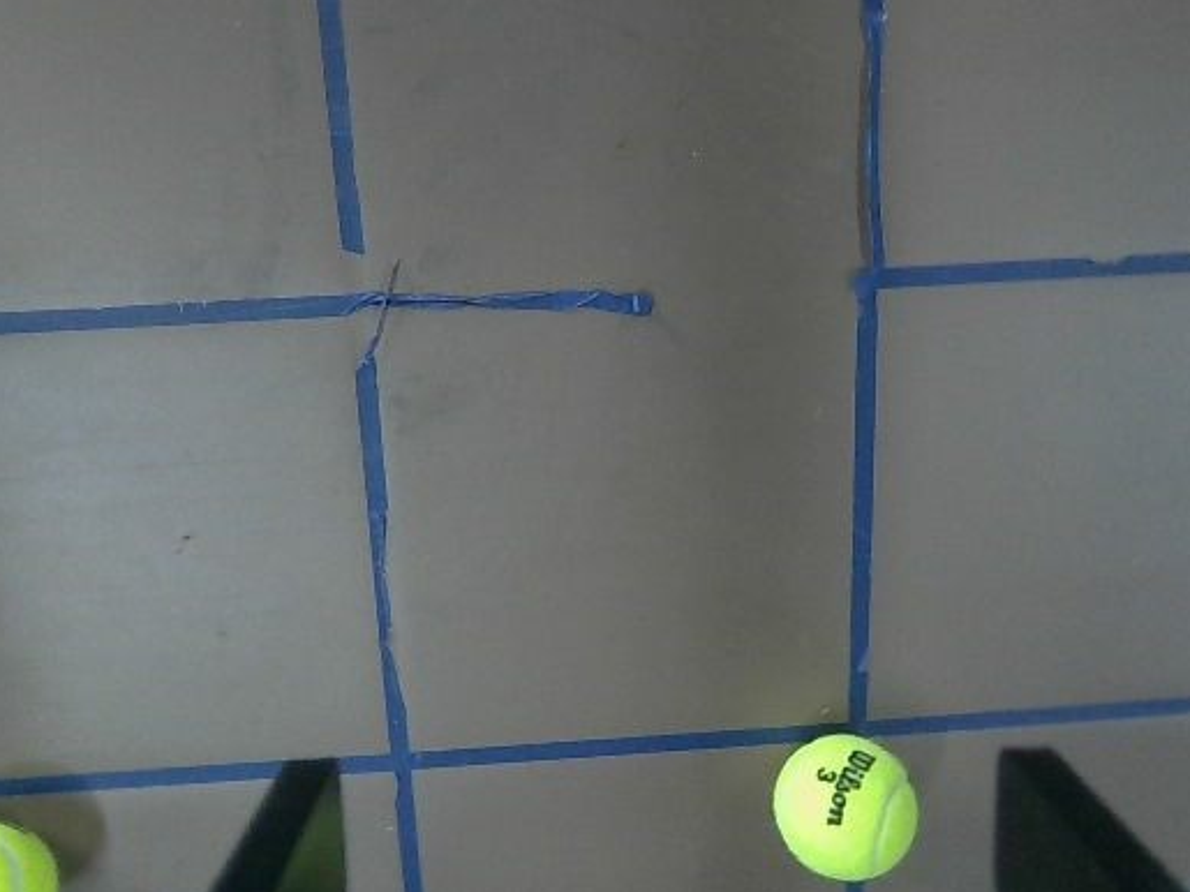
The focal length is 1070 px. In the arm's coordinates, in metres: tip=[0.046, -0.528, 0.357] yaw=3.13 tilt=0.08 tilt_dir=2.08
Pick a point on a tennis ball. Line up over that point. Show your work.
Tennis ball: at (849, 805)
Spot straight below the gripper: (581, 382)
Gap right in the picture ~ 0.119 m
Gap up in the picture ~ -0.201 m
Picture right, in the arm's axes = (cos(yaw), sin(yaw)) = (cos(3.13), sin(3.13)) = (-1.000, 0.012)
Picture up, in the arm's axes = (-sin(yaw), cos(yaw)) = (-0.012, -1.000)
Move = gap right * picture right + gap up * picture up = 0.119 * (-1.000, 0.012) + (-0.201) * (-0.012, -1.000) = (-0.117, 0.202) m
Goal = tip + move = (0.046, -0.528) + (-0.117, 0.202) = (-0.071, -0.326) m
Distance to move = sqrt((-0.117)**2 + 0.202**2) = 0.233 m
Lined up before moving (within 0.02 m)? 0.233 >= 0.02, so no
